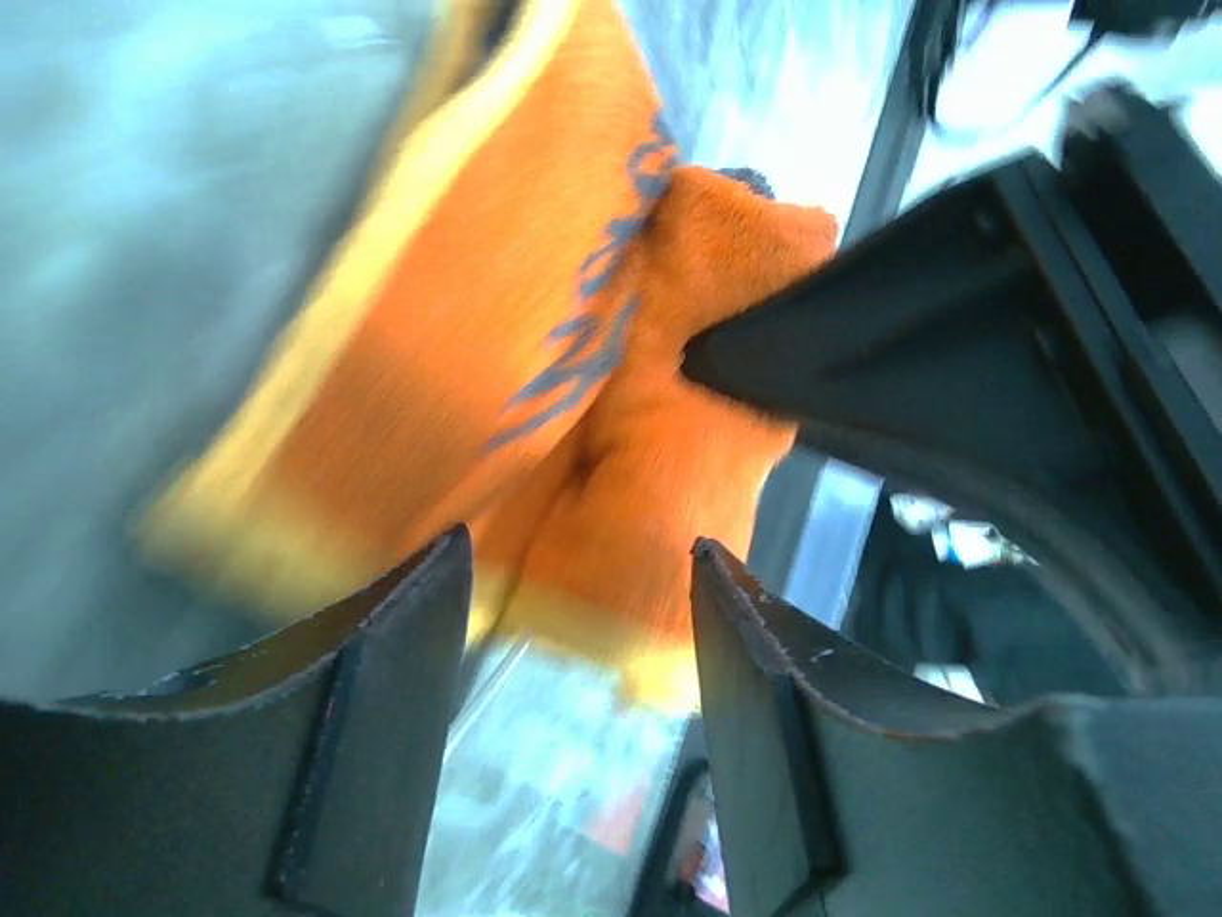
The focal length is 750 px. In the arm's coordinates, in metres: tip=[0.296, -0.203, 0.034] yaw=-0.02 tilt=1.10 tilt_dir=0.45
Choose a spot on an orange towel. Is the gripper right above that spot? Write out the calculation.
Orange towel: at (472, 371)
Going straight down, the gripper lands at: (493, 523)
Error right in the picture ≈ -0.007 m
Error up in the picture ≈ 0.037 m
Picture right, in the arm's axes = (cos(yaw), sin(yaw)) = (cos(-0.02), sin(-0.02)) = (1.000, -0.020)
Picture up, in the arm's axes = (-sin(yaw), cos(yaw)) = (0.020, 1.000)
Move = error right × picture right + error up × picture up = -0.007 × (1.000, -0.020) + 0.037 × (0.020, 1.000) = (-0.006, 0.037) m
Goal = tip + move = (0.296, -0.203) + (-0.006, 0.037) = (0.290, -0.166) m
Distance to move = √((-0.006)² + 0.037²) = 0.037 m
Lined up (within 0.02 m)? 0.037 ≥ 0.02, so no
